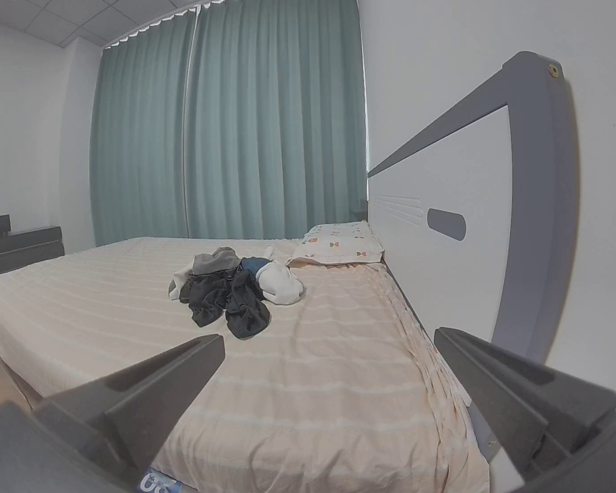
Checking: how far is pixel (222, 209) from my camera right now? 2.07 meters or so.
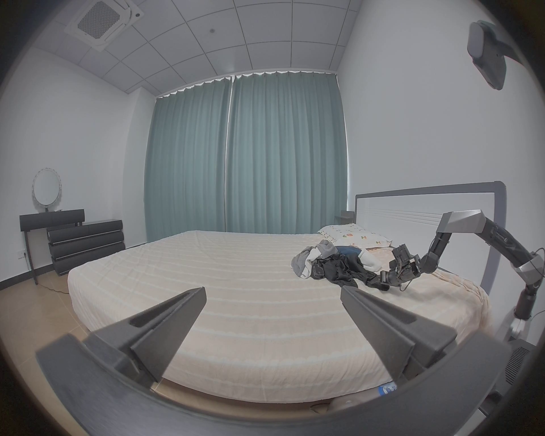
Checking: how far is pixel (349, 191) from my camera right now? 1.82 meters or so.
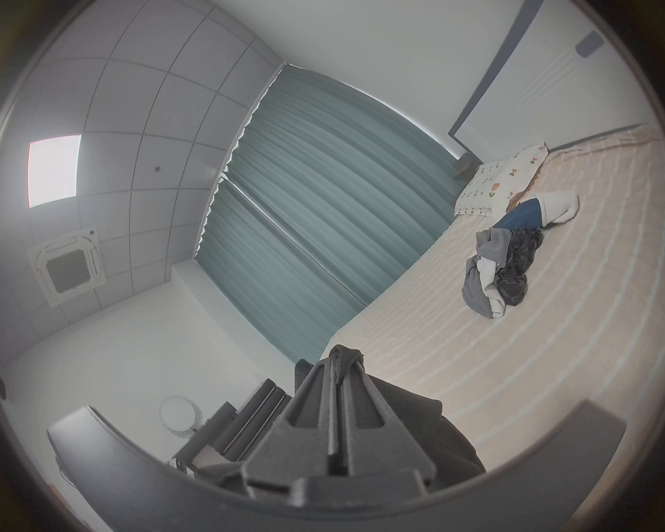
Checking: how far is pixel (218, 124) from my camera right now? 1.52 meters or so.
